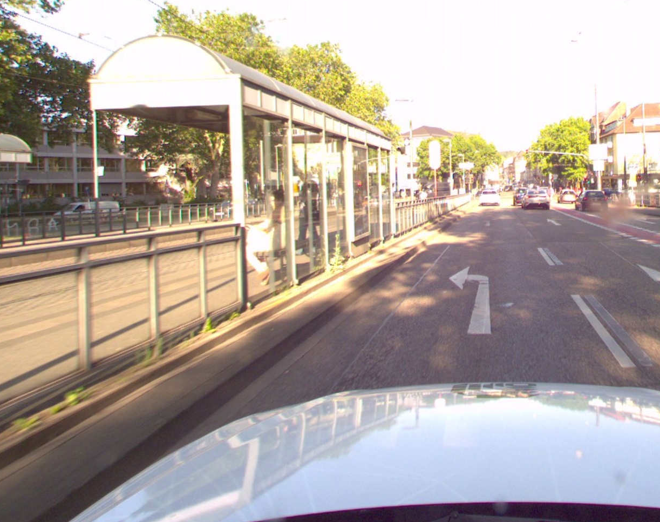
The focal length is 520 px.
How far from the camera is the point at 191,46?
6.13m

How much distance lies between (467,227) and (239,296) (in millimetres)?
16316

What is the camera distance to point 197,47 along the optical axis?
617cm

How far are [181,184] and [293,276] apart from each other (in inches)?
3149

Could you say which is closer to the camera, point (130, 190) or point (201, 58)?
point (201, 58)

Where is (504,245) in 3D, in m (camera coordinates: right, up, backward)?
(4.71, 0.33, -13.72)

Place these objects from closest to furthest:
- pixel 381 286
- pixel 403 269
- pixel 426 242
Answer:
pixel 381 286 < pixel 403 269 < pixel 426 242

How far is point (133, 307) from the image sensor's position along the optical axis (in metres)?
6.90

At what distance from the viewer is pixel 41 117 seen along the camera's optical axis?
39.0 meters

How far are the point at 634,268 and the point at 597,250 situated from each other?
113 inches

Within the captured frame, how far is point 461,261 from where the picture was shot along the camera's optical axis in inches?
433

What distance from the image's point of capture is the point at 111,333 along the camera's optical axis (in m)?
5.77

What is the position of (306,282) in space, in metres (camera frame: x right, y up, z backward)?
(-0.25, -0.29, -8.11)

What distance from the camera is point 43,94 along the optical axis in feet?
139

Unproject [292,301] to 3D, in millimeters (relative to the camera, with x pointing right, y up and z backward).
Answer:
(-375, -474, -7028)

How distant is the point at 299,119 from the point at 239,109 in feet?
5.68

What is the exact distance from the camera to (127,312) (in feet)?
22.3

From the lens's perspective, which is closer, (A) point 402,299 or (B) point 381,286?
(A) point 402,299

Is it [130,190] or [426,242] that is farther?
[130,190]

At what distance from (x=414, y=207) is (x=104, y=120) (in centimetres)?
2832

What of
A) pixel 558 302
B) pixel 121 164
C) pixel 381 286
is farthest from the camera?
pixel 121 164

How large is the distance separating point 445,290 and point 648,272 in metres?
3.85

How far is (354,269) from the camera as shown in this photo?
31.4 feet
